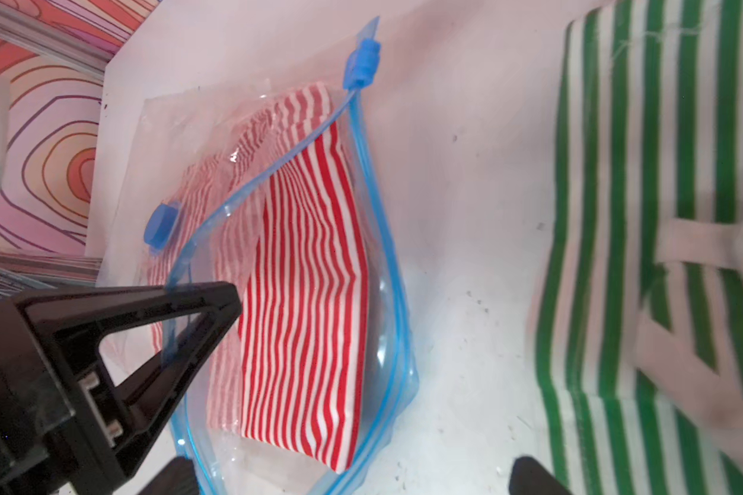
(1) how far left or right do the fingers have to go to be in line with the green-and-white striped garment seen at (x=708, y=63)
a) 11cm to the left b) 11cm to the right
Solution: b)
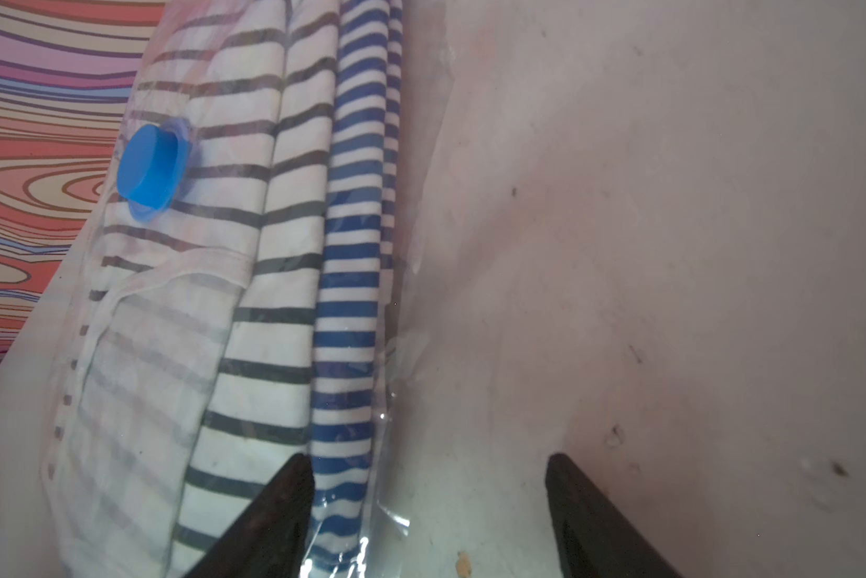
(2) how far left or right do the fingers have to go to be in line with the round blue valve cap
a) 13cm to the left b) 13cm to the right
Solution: a)
